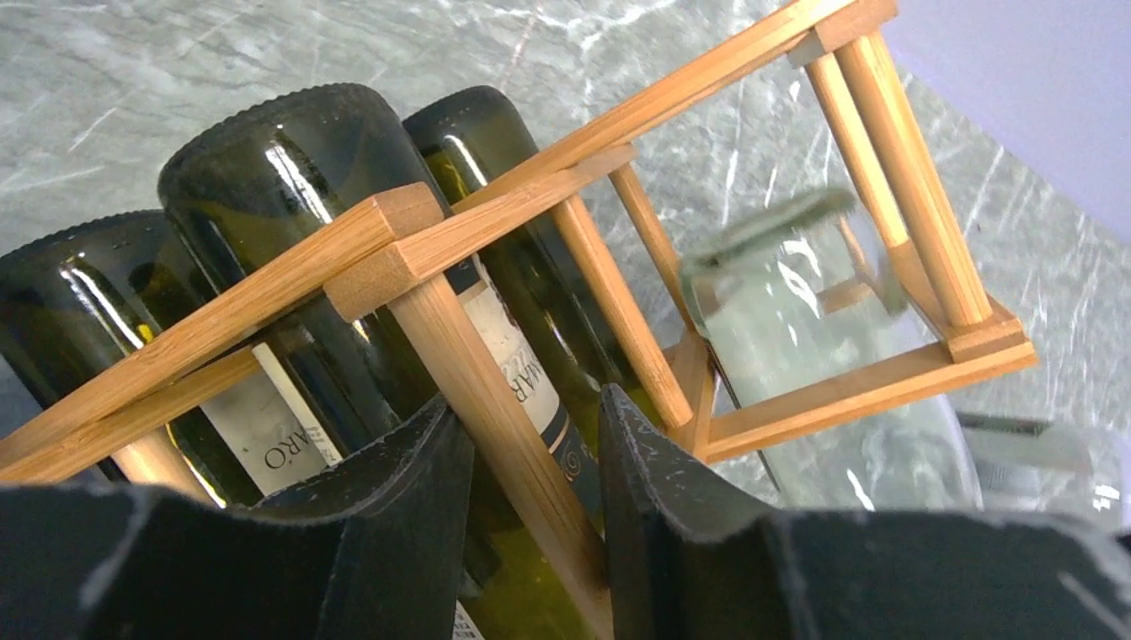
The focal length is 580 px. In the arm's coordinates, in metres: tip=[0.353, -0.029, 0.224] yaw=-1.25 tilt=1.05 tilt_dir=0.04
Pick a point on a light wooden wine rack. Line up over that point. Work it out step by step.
Light wooden wine rack: at (375, 259)
Where the gripper would land: (521, 390)
Gap right in the image: about -0.046 m
Gap up in the image: about 0.025 m
Image right, in the arm's axes = (cos(yaw), sin(yaw)) = (cos(-1.25), sin(-1.25)) = (0.315, -0.949)
Image up, in the arm's axes = (-sin(yaw), cos(yaw)) = (0.949, 0.315)
Move = gap right * image right + gap up * image up = -0.046 * (0.315, -0.949) + 0.025 * (0.949, 0.315) = (0.009, 0.052) m
Target = tip + move = (0.353, -0.029) + (0.009, 0.052) = (0.362, 0.023) m
Length of the move = sqrt(0.009^2 + 0.052^2) = 0.053 m
Lined up before moving (within 0.02 m)? 0.053 >= 0.02, so no
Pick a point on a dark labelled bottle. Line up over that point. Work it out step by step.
Dark labelled bottle: at (468, 132)
Where the gripper would land: (521, 390)
Gap right in the image: about -0.008 m
Gap up in the image: about 0.088 m
Image right, in the arm's axes = (cos(yaw), sin(yaw)) = (cos(-1.25), sin(-1.25)) = (0.315, -0.949)
Image up, in the arm's axes = (-sin(yaw), cos(yaw)) = (0.949, 0.315)
Move = gap right * image right + gap up * image up = -0.008 * (0.315, -0.949) + 0.088 * (0.949, 0.315) = (0.081, 0.035) m
Target = tip + move = (0.353, -0.029) + (0.081, 0.035) = (0.434, 0.006) m
Length of the move = sqrt(0.081^2 + 0.035^2) = 0.088 m
Lined up before moving (within 0.02 m)? 0.088 >= 0.02, so no
